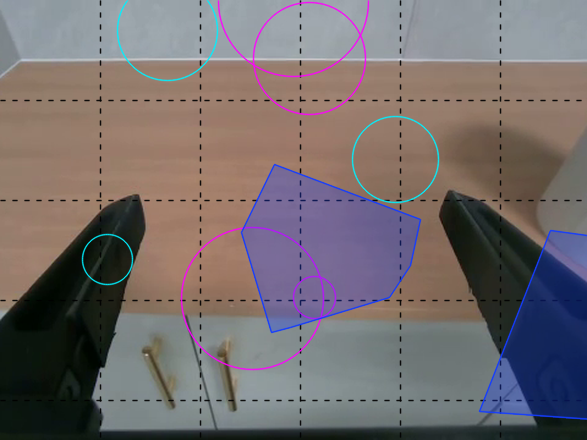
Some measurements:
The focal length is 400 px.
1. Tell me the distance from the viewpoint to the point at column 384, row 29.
About 78.0 cm from the camera.
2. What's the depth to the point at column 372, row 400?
About 56.1 cm.
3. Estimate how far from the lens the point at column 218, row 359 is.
The depth is 43.1 cm.
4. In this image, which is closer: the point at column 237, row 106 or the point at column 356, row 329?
Going with the point at column 356, row 329.
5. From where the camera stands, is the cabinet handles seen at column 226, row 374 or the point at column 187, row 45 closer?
Looks like the cabinet handles seen at column 226, row 374.
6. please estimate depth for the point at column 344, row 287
It's about 40.0 cm away.
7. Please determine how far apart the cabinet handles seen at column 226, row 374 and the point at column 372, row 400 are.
Roughly 22.7 cm.
